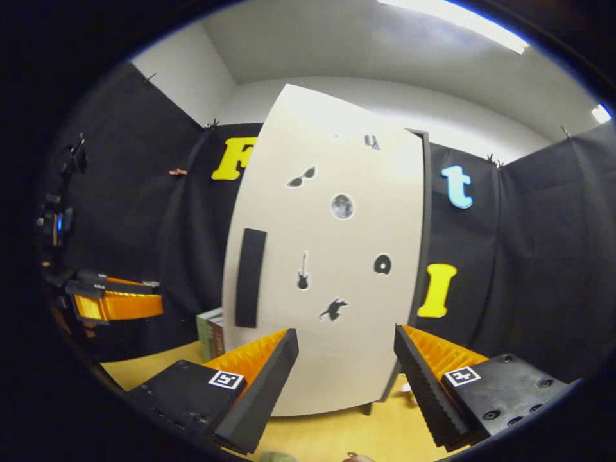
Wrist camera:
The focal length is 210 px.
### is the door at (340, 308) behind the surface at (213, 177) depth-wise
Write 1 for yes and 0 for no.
0

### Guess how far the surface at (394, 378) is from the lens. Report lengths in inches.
12.6 in

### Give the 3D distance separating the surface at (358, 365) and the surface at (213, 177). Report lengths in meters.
1.026 m

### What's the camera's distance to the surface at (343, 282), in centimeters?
31.9 cm

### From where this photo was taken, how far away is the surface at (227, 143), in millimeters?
952 mm

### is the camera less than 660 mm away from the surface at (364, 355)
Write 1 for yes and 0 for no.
1

